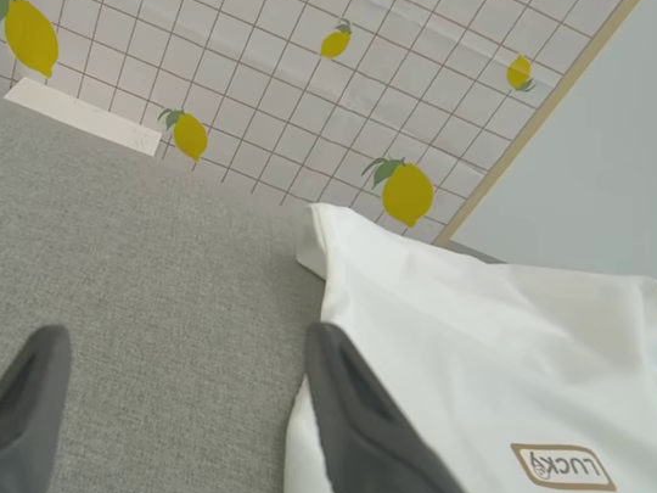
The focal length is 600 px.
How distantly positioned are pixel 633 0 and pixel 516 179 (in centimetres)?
35.9

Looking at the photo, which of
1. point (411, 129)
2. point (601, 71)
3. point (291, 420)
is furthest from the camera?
point (601, 71)

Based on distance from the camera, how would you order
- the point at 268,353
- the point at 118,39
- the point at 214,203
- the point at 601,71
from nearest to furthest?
the point at 268,353, the point at 214,203, the point at 118,39, the point at 601,71

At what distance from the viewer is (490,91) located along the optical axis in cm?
86.7

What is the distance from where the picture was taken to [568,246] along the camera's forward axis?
1230 millimetres

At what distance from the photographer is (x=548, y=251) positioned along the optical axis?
1.21m

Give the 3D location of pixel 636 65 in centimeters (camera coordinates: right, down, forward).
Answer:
(44.0, -26.4, 105.3)

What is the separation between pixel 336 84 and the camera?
2.768 feet

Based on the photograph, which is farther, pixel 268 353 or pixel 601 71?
pixel 601 71

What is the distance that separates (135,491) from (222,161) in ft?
2.43

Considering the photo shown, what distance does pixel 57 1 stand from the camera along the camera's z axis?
744 mm

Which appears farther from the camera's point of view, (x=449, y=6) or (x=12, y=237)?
(x=449, y=6)

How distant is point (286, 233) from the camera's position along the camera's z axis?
1.207 ft

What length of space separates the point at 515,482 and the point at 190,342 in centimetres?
13.8

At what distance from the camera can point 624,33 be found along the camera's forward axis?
1.02 metres

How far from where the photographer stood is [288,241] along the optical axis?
361 millimetres

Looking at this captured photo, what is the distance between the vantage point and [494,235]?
1205mm

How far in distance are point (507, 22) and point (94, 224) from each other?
676 millimetres

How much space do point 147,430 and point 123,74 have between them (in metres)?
0.71

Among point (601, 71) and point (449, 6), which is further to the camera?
point (601, 71)

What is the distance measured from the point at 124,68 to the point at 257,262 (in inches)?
23.17

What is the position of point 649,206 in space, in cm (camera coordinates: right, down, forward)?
(52.6, -6.3, 119.5)

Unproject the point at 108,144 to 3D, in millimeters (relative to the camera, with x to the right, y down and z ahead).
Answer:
(-137, -67, 368)
